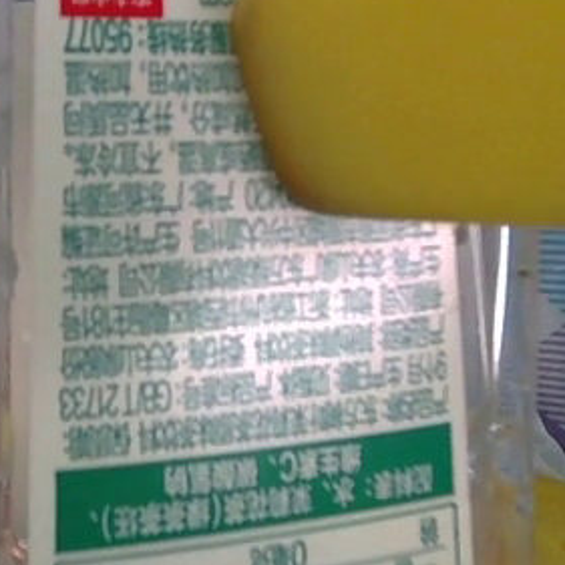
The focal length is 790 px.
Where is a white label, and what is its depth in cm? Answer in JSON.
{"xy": [250, 513], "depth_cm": 6.2}
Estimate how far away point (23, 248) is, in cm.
6.0
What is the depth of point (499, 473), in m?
0.07
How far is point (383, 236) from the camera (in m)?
0.07
